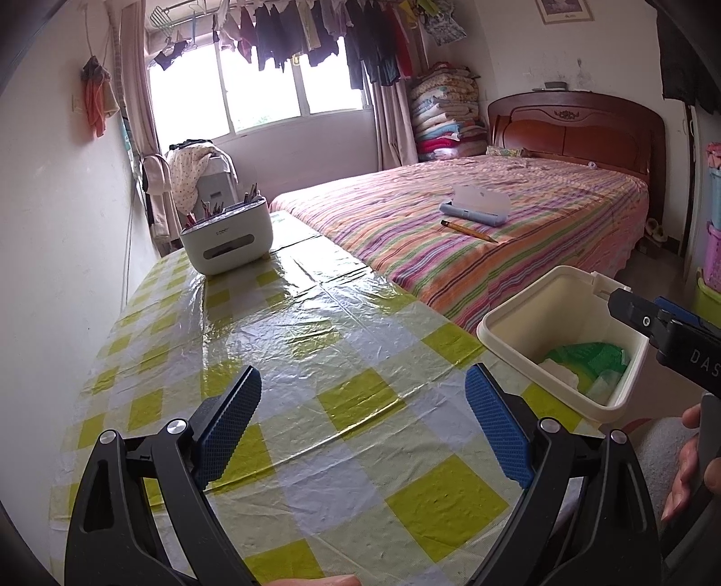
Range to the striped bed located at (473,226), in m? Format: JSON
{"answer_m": 0.494}
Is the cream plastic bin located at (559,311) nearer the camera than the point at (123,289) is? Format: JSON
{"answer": true}
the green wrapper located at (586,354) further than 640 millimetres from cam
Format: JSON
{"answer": false}
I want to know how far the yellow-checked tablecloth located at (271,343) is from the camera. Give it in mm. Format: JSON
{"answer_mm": 310}
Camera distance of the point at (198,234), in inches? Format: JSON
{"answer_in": 18.8}
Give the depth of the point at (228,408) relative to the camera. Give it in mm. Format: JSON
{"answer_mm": 78}
